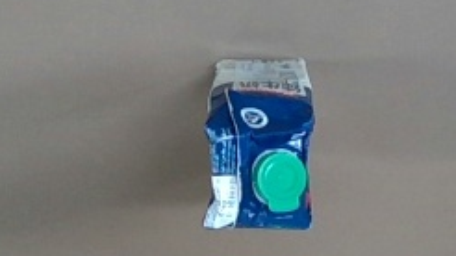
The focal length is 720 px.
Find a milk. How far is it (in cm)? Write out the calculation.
Position in the image: (260, 169)
Endpoints: (209, 143), (308, 144)
Span in the image = √((308 - 209)² + (144 - 143)²) = 99 px
True span ≈ 5.9 cm
Depth = focal length × true span / span in the image = 720 × 5.9 / 99 = 42.9 cm
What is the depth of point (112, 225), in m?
0.64
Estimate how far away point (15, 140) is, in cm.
62.7
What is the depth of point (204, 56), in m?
0.62
